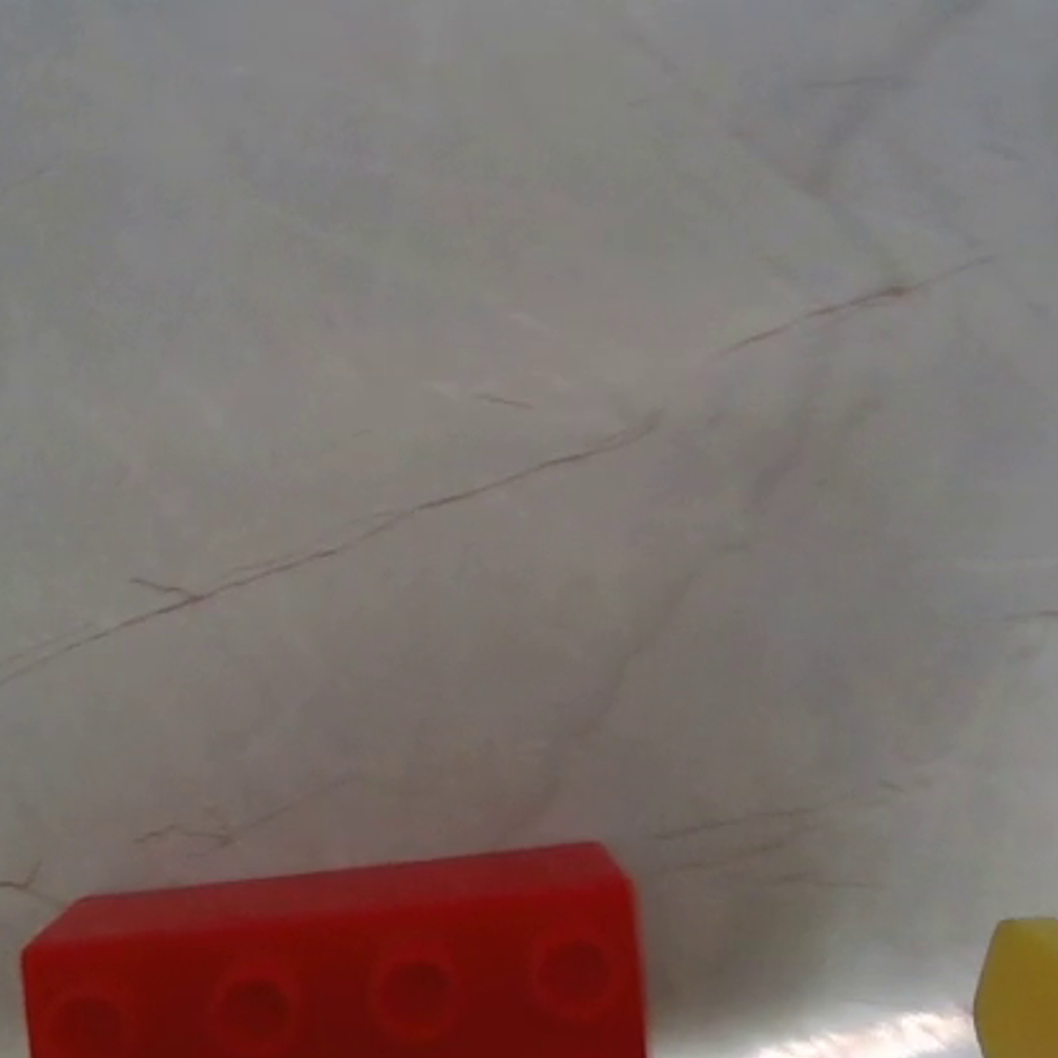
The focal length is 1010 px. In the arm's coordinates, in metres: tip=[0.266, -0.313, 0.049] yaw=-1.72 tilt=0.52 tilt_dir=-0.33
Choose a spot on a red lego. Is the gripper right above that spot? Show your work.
Red lego: pixel (389, 1033)
Spot straight below the gripper: (467, 949)
Offset right in the picture ≈ -0.008 m
Offset up in the picture ≈ -0.008 m
Picture right, in the arm's axes = (cos(yaw), sin(yaw)) = (cos(-1.72), sin(-1.72)) = (-0.149, -0.989)
Picture up, in the arm's axes = (-sin(yaw), cos(yaw)) = (0.989, -0.149)
Move = offset right × picture right + offset up × picture up = -0.008 × (-0.149, -0.989) + (-0.008) × (0.989, -0.149) = (-0.007, 0.009) m
New position = tip + move = (0.266, -0.313) + (-0.007, 0.009) = (0.259, -0.304) m
Length of the move = √((-0.007)² + 0.009²) = 0.011 m
Lined up (within 0.02 m)? 0.011 < 0.02, so yes
